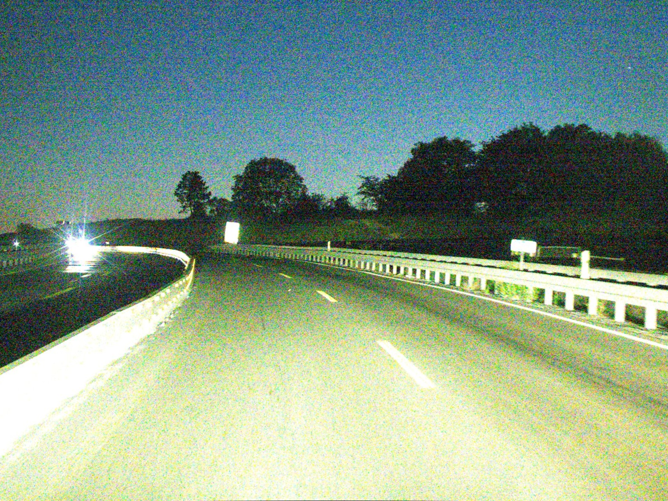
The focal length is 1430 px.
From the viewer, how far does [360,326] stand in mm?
22741

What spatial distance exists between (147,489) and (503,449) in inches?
111

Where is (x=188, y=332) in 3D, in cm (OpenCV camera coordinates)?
(-211, 118, 2068)

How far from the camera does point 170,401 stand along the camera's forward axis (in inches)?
497

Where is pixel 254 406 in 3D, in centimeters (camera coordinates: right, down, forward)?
(-69, 133, 1236)

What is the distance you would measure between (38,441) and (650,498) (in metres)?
4.44

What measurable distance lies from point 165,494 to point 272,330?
13.2m

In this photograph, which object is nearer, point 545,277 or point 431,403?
point 431,403

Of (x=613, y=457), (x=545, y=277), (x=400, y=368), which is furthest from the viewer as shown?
(x=545, y=277)

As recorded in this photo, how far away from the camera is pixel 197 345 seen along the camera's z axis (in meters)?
18.8

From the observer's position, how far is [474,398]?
13.1m

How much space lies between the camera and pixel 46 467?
29.9 ft

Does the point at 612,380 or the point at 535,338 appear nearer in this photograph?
the point at 612,380

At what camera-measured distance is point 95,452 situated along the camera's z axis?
9.65 m

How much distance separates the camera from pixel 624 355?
1790 centimetres

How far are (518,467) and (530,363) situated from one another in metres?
7.34

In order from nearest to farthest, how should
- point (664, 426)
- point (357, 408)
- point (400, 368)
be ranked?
point (664, 426)
point (357, 408)
point (400, 368)

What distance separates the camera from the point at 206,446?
10024 mm

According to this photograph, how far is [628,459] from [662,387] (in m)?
4.62

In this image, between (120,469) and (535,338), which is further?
(535,338)

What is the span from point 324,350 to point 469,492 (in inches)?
385

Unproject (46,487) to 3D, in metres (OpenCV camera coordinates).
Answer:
(-1.70, 1.39, 8.43)

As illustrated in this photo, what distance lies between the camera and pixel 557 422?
1148cm
